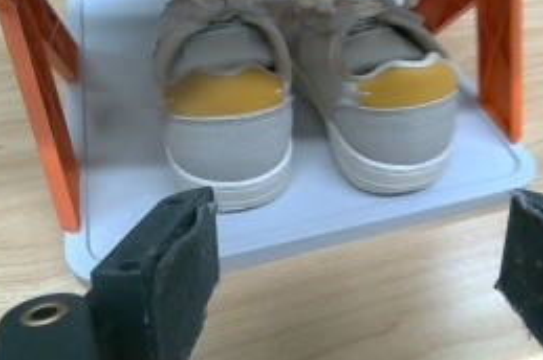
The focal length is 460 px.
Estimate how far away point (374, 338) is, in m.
0.194
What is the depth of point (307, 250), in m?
0.216
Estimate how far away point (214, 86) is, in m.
0.179
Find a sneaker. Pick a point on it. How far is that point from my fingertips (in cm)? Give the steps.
Where the fingertips would meet: at (355, 223), depth ≈ 11.4 cm
Sneaker: at (223, 63), depth ≈ 19.3 cm
Forward = object depth - fingertip depth = 19.3 - 11.4 = 7.9 cm
Right of the fingertips ≈ -4.9 cm
Down from the fingertips ≈ -6.2 cm
Straight-line distance = √(forward² + right² + down²) = √(7.9² + (-4.9)² + (-6.2)²) = 11.2 cm
